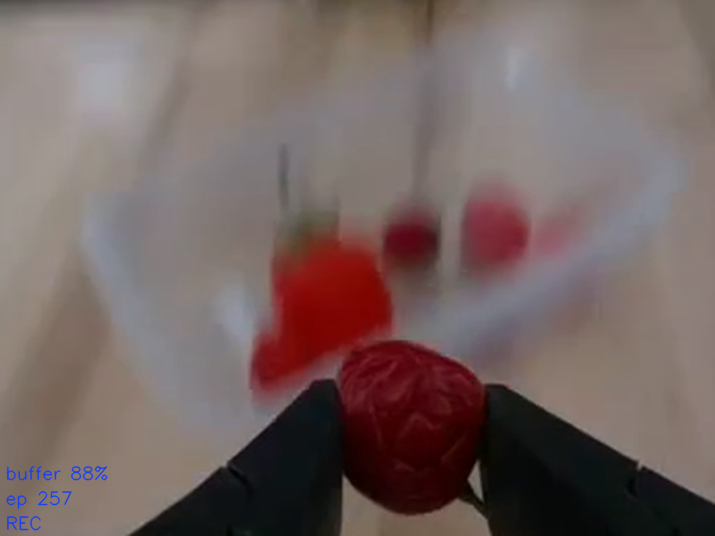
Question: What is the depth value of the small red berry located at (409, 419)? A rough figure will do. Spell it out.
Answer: nine centimetres

